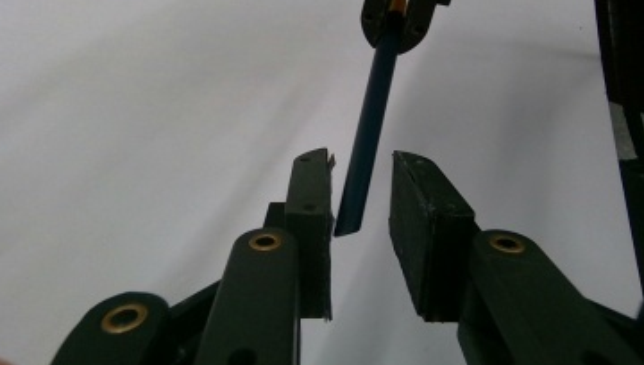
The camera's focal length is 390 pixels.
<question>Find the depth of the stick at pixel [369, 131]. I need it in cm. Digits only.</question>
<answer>9.2</answer>
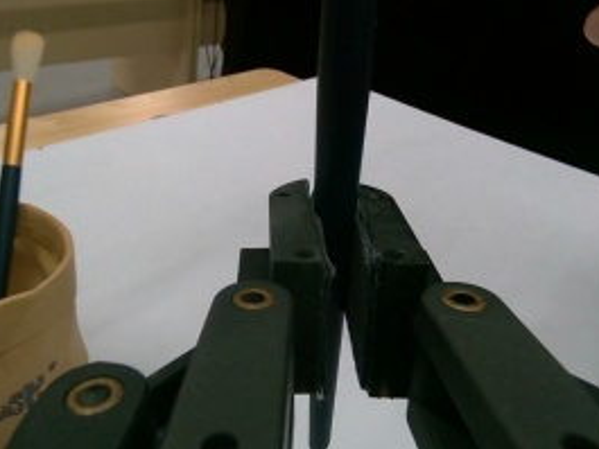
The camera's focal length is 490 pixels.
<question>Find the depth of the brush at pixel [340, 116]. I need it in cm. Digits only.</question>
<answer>8.5</answer>
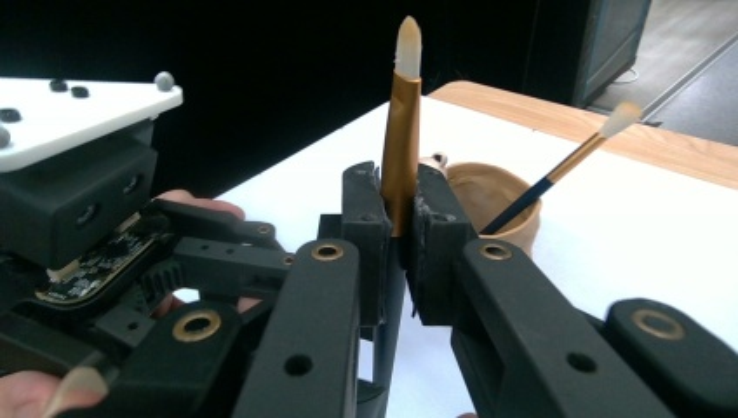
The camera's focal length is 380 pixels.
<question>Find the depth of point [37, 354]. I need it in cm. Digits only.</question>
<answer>10.1</answer>
